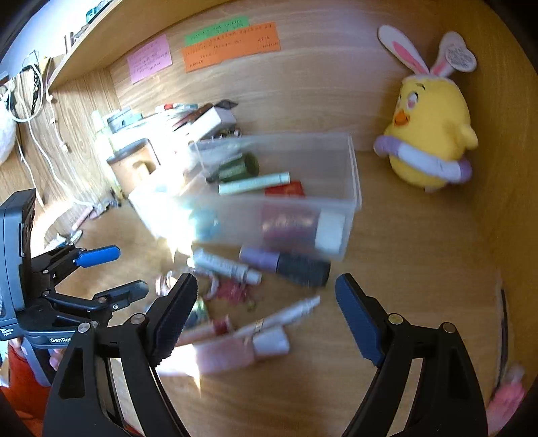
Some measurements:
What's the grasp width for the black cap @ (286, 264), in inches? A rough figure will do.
The black cap @ (286, 264): about 1 in.
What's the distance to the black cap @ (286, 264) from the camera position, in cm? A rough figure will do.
The depth is 18 cm.
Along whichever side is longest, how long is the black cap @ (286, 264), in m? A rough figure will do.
It's 0.05 m long.
